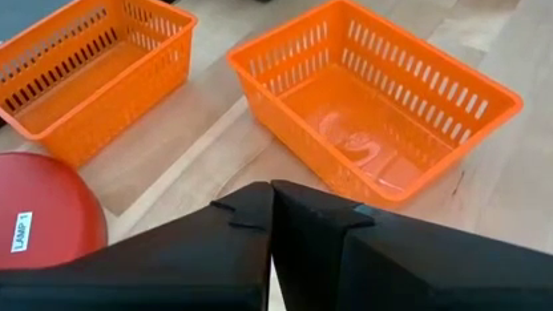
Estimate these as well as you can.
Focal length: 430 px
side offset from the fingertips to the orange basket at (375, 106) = 101 mm right
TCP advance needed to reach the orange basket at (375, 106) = 217 mm
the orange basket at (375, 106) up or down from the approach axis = down
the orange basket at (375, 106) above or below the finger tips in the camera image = above
